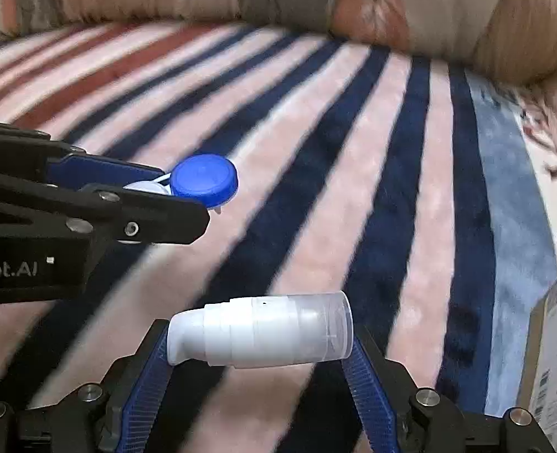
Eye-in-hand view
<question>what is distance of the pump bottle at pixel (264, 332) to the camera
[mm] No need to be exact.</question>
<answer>100mm</answer>
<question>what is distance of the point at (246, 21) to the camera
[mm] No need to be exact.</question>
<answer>523mm</answer>
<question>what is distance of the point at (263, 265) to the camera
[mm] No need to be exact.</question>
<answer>182mm</answer>
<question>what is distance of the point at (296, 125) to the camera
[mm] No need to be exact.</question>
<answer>283mm</answer>
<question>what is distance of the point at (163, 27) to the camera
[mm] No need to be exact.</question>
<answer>498mm</answer>
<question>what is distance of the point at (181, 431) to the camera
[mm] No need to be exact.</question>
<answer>119mm</answer>
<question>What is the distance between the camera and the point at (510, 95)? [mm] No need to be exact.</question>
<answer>432mm</answer>
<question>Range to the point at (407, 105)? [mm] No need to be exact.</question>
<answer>338mm</answer>
